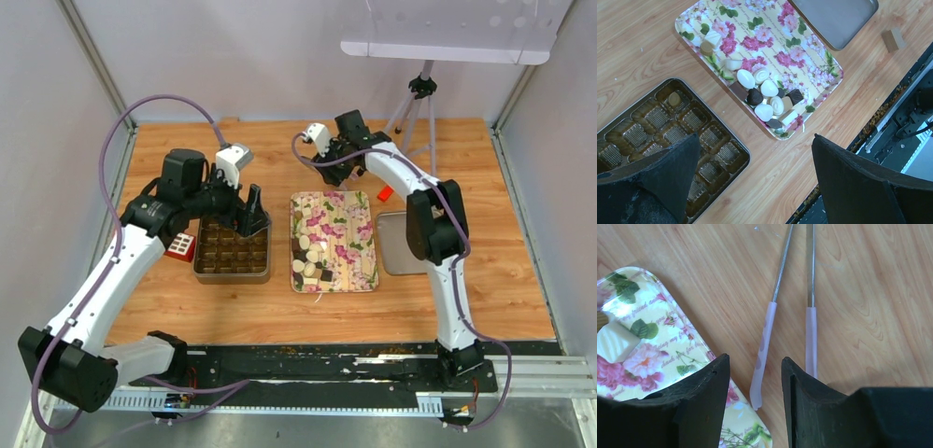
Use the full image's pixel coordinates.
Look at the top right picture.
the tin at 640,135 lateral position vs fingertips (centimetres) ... 19 to the left
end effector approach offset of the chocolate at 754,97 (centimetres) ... 18
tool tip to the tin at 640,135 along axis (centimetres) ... 10
